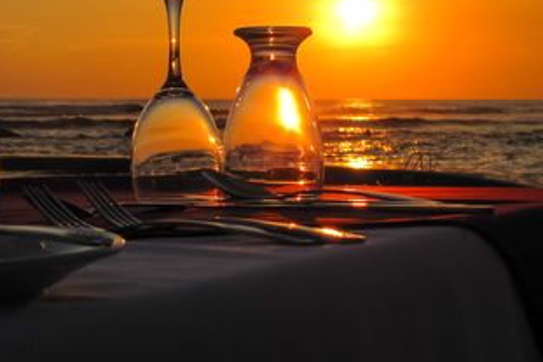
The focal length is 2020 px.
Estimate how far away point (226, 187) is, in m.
1.26
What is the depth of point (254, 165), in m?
1.35
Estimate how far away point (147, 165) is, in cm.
134.5
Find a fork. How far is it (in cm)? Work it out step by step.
Pixel: (145, 229)
Edges: (27, 198), (316, 243)
Size in pixels = √((316 − 27)² + (243 − 198)²) = 292 px
Real size ≈ 16.7 cm
Depth = focal length × real size / size in pixels = 2020 × 16.7 / 292 = 115.5 cm
